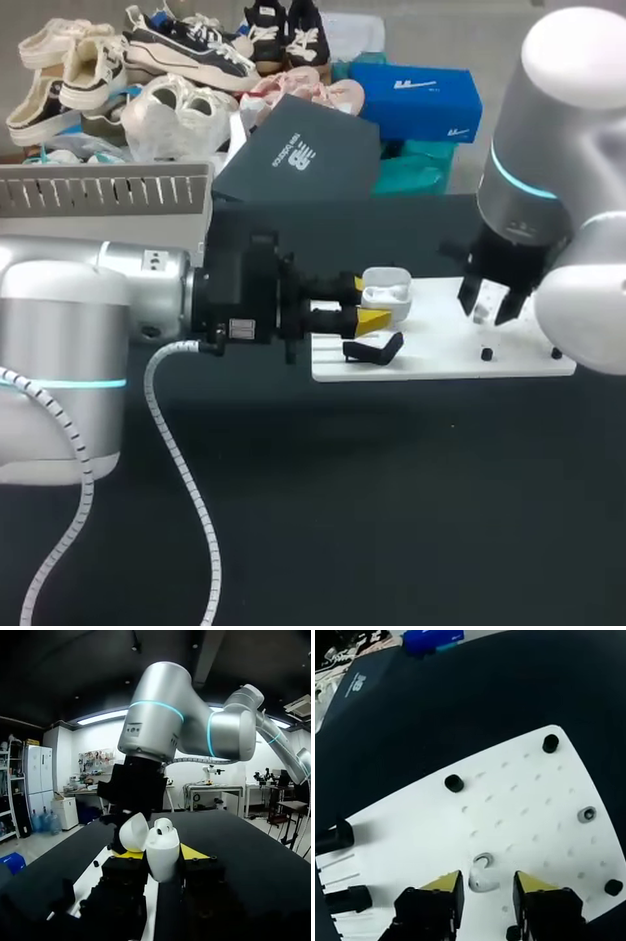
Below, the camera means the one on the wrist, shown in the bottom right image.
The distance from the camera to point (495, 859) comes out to 13.1 centimetres.
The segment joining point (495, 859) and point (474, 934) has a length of 6.4 centimetres.
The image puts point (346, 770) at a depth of 20.1 centimetres.
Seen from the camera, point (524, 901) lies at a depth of 9.3 centimetres.
